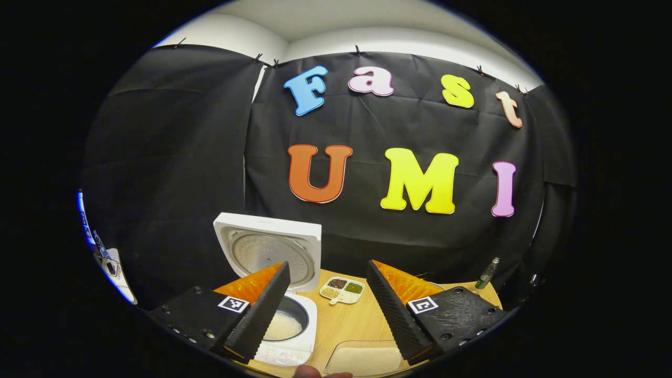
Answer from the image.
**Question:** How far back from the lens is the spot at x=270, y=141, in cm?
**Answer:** 77.9 cm

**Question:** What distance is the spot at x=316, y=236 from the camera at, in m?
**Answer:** 0.273 m

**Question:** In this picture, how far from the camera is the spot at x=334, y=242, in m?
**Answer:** 0.724 m

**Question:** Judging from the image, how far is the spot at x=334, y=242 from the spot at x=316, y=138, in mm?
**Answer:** 551 mm

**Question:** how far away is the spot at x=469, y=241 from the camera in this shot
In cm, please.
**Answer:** 55.3 cm

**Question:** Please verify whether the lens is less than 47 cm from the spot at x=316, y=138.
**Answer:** no

